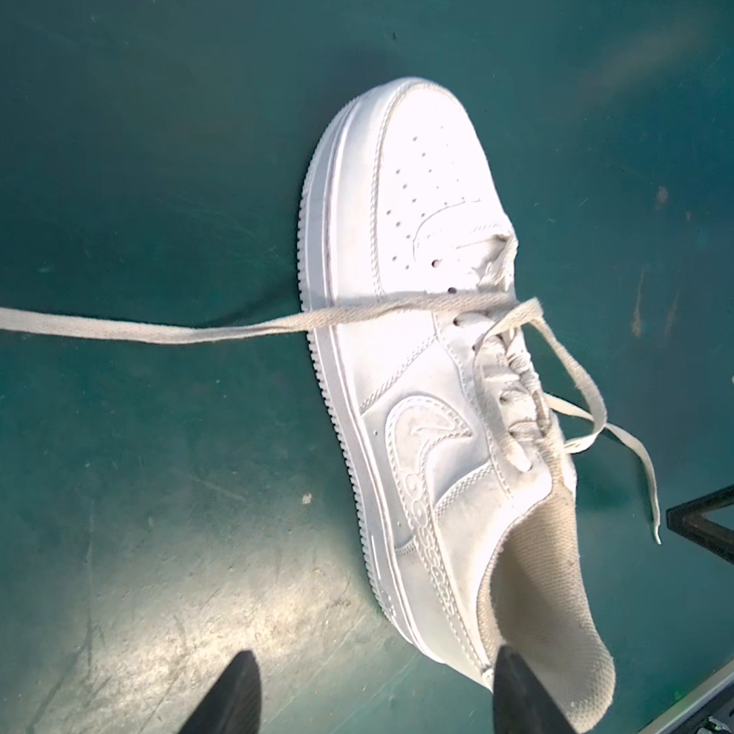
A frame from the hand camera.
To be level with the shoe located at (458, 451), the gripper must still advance 0.100m.
